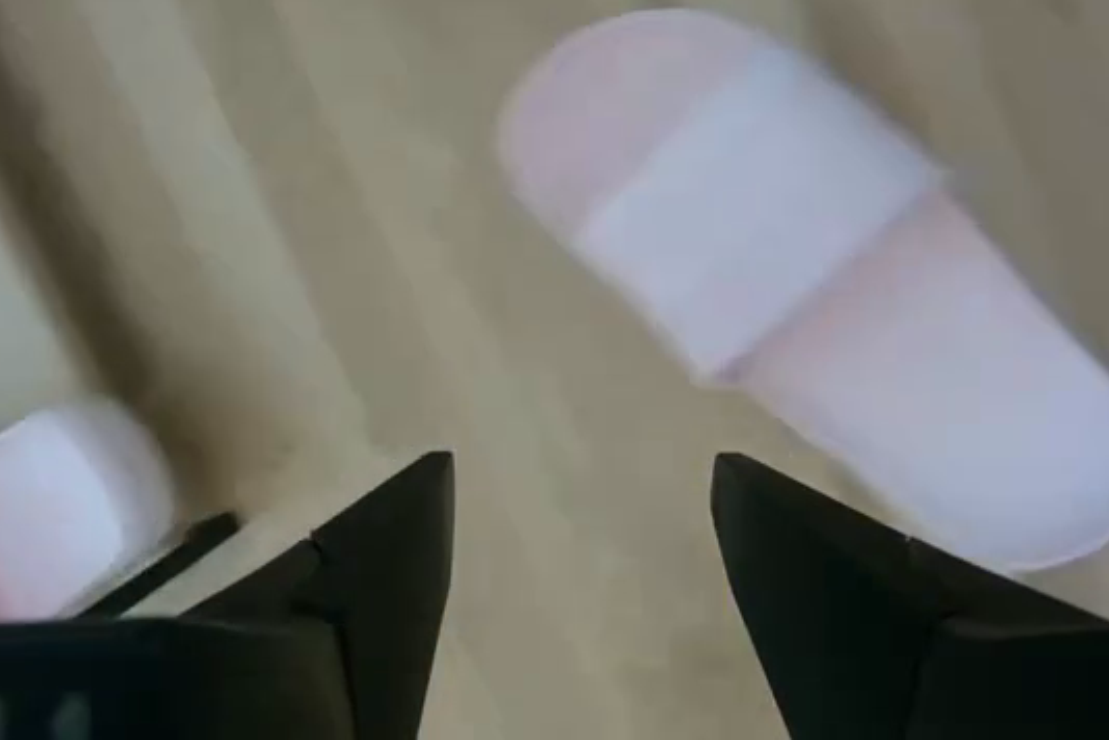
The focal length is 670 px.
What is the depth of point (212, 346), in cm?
34.1
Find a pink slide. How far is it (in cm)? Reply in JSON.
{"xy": [734, 190], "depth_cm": 21.5}
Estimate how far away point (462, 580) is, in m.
0.332
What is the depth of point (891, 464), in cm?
26.5
